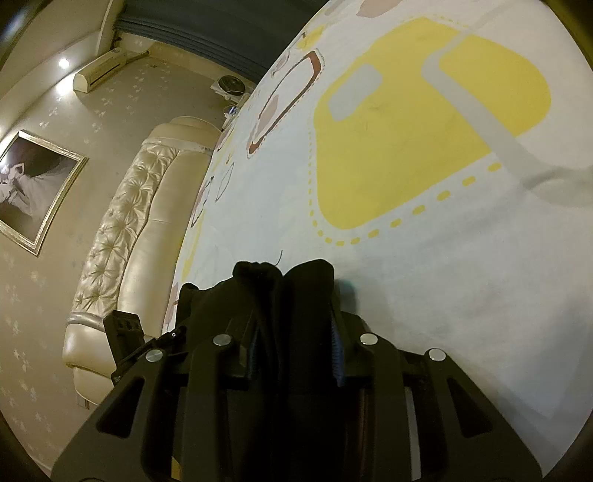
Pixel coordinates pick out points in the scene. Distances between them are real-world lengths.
> Please determine how far apart point x=158, y=240 and point x=163, y=181 are.
approximately 41.6 cm
> Work out how far point x=195, y=68 is from the camera's viewpoint.
approximately 216.8 cm
> Range to point x=444, y=263?
approximately 7.5 cm
> What distance separates point x=362, y=294 from the camera?
approximately 10.6 cm
> Could you figure out which of point x=195, y=229 and point x=444, y=154 is farther away?
point x=195, y=229
> Who's closer to the camera, point x=158, y=240 or point x=163, y=181?
point x=158, y=240
